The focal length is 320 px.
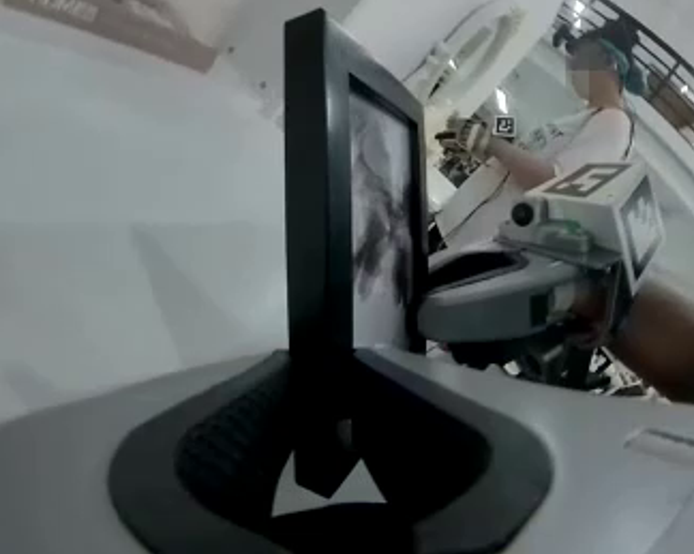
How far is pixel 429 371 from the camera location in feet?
0.31

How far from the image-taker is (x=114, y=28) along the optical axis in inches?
9.33

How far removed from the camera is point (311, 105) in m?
0.09

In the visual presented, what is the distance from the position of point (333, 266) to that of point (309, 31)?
0.262 ft

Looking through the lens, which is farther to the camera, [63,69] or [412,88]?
[412,88]

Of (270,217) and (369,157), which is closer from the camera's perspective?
(369,157)

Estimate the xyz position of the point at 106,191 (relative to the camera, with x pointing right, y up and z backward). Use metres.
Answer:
(-0.161, 0.050, -0.177)

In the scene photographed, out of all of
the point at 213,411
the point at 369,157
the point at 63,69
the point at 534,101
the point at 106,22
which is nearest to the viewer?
the point at 213,411

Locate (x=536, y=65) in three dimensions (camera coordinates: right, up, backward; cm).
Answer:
(271.2, 276.5, -349.3)

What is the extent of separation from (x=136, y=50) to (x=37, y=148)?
0.768 ft

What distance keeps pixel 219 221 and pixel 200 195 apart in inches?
1.18

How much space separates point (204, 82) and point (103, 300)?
372 mm

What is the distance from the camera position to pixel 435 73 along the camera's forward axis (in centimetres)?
108.6

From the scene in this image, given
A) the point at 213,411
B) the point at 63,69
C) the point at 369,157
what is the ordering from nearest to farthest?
the point at 213,411, the point at 369,157, the point at 63,69

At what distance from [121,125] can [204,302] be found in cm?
18.1

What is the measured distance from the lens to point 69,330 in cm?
12.4

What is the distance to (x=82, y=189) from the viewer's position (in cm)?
16.3

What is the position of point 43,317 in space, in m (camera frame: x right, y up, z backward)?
(-0.137, -0.027, -0.116)

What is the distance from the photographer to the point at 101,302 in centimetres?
14.3

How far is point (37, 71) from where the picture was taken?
167 mm

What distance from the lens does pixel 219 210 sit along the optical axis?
0.25 meters

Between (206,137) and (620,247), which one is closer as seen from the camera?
(620,247)

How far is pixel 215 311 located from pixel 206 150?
188 millimetres
